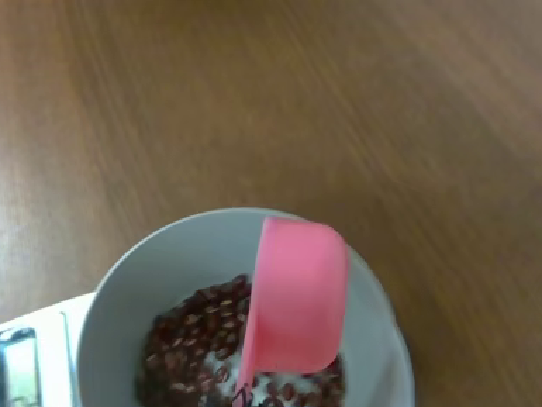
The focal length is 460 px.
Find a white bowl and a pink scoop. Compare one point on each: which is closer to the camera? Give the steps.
White bowl: at (200, 251), depth: about 21.2 cm
Pink scoop: at (297, 307), depth: about 10.9 cm
Comparison: 10.9 < 21.2
Closer to the camera: pink scoop
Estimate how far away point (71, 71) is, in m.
0.387
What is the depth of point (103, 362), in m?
0.183
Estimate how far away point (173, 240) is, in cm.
20.1
